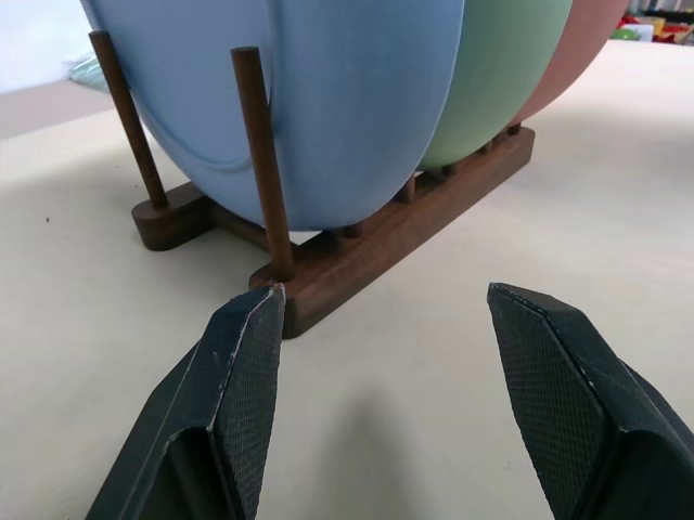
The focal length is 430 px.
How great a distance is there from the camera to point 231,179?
0.164 metres

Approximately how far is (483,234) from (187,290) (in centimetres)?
14.2

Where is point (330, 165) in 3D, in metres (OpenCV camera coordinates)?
(-0.005, -0.029, 0.130)

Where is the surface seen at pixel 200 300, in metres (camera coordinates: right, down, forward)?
(-0.062, 0.017, 0.181)

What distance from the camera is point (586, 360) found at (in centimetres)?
6.7

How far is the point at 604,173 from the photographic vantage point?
0.255 meters

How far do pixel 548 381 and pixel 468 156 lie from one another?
7.27 inches

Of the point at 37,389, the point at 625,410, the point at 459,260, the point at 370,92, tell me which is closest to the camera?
the point at 625,410

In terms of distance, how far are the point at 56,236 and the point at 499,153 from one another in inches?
9.77

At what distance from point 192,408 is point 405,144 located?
9.5cm

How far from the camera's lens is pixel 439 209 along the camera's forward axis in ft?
0.684

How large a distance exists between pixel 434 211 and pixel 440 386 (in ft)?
0.308

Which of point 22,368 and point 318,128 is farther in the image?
point 22,368

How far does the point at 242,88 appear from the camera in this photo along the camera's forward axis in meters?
0.117

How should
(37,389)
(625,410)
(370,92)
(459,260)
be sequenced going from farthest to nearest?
1. (459,260)
2. (37,389)
3. (370,92)
4. (625,410)

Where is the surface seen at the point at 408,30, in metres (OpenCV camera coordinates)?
(0.015, -0.056, 0.103)

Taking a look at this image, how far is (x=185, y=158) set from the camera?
183mm

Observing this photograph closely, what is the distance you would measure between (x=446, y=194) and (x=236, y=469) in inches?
6.77

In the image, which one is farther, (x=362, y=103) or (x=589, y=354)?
(x=362, y=103)

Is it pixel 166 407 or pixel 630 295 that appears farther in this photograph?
pixel 630 295

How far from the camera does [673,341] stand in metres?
0.148

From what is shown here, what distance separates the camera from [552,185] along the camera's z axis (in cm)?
24.7

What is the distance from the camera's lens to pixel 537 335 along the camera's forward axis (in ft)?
0.256
